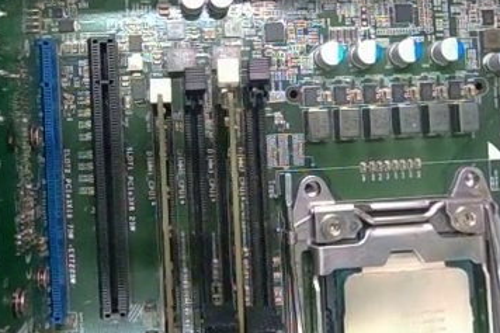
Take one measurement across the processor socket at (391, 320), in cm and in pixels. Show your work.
Actual size ≈ 4.4 cm
Endpoints: (345, 322), (474, 317)
Apparent size = √((474 - 345)² + (322 - 317)²) = 129 px
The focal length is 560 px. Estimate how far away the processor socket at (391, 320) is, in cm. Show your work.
Distance = focal length × actual size / apparent size = 560 × 4.4 / 129 = 19.1 cm
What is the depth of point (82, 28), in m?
0.187
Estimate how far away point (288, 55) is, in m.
0.190
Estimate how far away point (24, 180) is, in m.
0.149
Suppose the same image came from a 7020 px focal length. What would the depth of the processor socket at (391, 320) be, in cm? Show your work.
Distance = focal length × actual size / apparent size = 7020 × 4.4 / 129 = 239.4 cm
